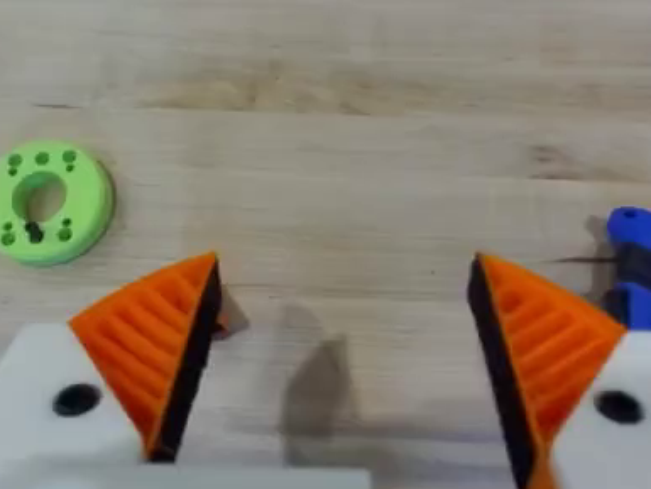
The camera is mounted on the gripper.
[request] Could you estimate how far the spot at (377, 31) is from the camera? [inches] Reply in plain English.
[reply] About 18.8 inches from the camera.
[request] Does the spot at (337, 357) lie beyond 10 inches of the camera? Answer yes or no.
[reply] Yes
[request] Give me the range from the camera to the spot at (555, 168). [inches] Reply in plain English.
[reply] It's 17.3 inches away.
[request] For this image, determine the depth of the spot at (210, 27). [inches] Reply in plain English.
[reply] I'd estimate 19.0 inches.
